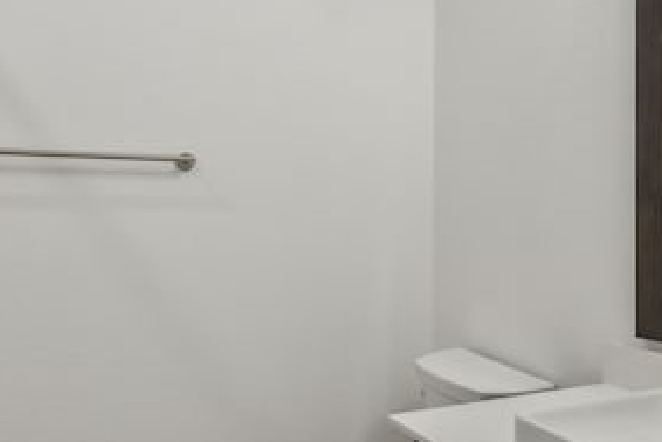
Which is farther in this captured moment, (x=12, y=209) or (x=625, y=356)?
(x=12, y=209)

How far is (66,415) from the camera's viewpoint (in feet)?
5.98

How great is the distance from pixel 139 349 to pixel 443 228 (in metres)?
0.94

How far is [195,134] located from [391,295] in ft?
2.49

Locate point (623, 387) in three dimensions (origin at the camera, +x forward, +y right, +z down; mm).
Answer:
(1348, 607, 345)

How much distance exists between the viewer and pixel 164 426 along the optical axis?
191 cm

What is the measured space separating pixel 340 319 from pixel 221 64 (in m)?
0.81

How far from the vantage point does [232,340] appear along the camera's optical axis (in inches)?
77.4

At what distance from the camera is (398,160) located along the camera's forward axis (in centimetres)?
215

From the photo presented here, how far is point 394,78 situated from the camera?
2.15 metres

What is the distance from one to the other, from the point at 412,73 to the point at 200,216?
0.80 m

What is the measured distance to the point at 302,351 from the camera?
6.72 ft

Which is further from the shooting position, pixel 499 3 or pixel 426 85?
pixel 426 85

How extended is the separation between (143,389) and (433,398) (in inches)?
30.1

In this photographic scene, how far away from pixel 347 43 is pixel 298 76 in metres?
0.19

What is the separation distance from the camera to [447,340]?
2102mm

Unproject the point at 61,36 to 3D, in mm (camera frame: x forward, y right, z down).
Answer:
(1810, -651, -456)

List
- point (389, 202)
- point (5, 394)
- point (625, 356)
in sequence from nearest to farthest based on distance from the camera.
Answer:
point (625, 356), point (5, 394), point (389, 202)

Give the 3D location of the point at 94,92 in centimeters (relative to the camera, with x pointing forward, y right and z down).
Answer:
(184, -58, -32)

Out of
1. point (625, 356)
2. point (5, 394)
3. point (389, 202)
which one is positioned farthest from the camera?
point (389, 202)

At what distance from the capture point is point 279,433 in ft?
6.62

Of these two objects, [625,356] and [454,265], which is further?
[454,265]

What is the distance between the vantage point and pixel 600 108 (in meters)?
1.47
